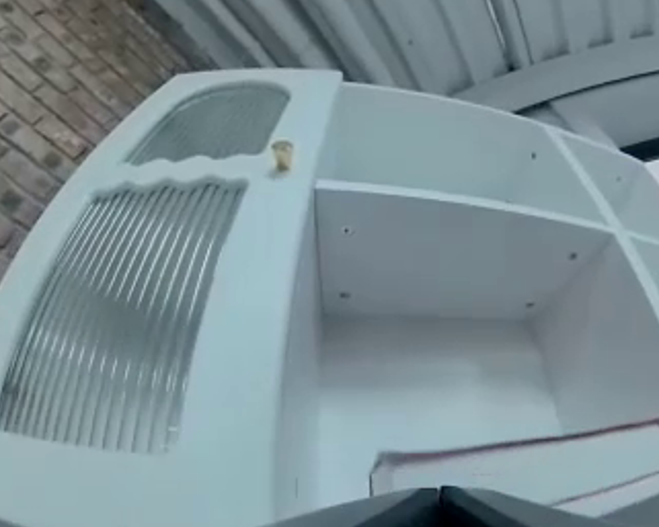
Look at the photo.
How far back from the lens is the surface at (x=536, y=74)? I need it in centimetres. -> I'd estimate 123.9 centimetres.
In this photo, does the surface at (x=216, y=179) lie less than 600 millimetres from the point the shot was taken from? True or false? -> true
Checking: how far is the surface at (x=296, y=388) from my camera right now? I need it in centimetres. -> Close to 24.8 centimetres.
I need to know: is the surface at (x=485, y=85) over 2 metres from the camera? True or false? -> false
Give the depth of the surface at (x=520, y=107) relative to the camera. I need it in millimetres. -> About 1269 millimetres.
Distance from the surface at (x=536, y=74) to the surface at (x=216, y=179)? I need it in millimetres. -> Straight line: 1638 millimetres.
